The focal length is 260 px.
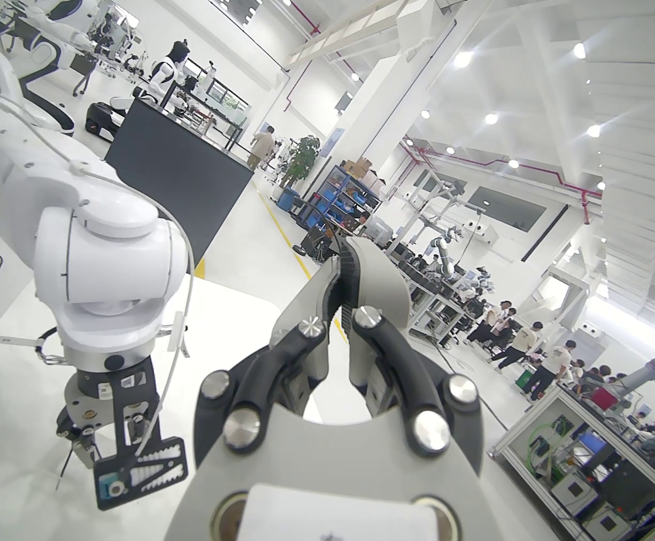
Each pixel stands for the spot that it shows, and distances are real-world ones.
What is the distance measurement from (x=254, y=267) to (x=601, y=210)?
21.810ft

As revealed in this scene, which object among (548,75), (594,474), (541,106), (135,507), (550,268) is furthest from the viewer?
(550,268)

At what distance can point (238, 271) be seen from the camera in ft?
8.978

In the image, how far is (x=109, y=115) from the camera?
2.901 m

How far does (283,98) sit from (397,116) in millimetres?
3910

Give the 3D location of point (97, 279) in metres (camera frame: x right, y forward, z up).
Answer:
(-0.167, 0.181, -0.007)

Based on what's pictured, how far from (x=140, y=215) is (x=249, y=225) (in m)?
4.338

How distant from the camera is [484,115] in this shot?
196.86 inches

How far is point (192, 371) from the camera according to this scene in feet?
1.663

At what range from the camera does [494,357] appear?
5316 millimetres

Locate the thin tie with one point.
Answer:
(63, 470)

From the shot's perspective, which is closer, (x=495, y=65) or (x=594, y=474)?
(x=594, y=474)

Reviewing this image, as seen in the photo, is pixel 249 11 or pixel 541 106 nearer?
pixel 541 106

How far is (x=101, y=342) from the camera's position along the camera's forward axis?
20.3 centimetres

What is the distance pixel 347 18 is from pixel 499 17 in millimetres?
3178

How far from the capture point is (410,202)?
6147 millimetres

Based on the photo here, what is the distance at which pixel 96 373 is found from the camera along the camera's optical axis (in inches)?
8.62

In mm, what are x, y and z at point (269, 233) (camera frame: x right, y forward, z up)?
(-981, 4663, 673)
